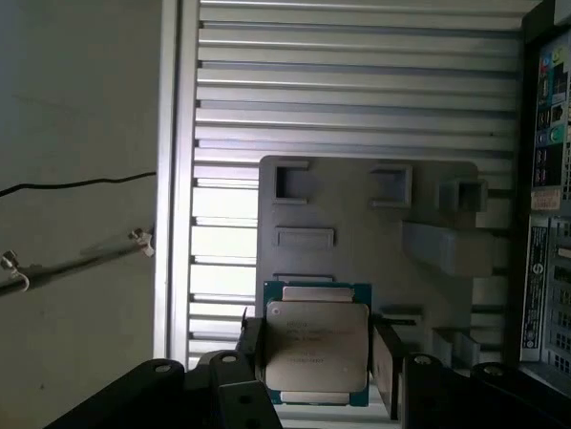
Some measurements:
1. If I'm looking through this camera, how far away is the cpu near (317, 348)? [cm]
15.6 centimeters
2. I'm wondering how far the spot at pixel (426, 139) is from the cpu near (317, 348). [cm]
28.9 centimeters
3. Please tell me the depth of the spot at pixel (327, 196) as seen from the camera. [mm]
376 millimeters
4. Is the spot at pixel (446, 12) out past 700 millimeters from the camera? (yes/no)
no
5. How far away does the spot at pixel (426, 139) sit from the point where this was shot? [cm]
37.9 centimeters
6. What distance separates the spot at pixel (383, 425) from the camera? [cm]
39.3 centimeters
